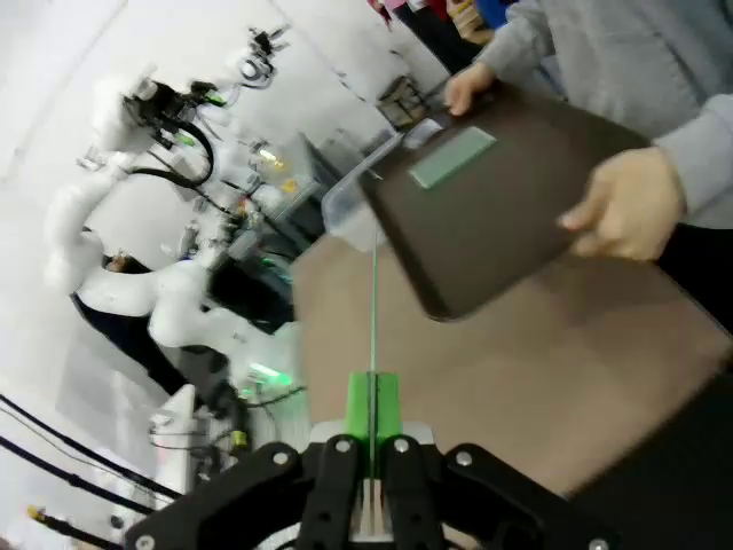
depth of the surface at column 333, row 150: 3.1 m
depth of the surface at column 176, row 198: 3.2 m
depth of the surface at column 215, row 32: 2.4 m
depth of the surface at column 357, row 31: 2.7 m
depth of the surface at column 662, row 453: 0.3 m
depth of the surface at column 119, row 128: 0.7 m
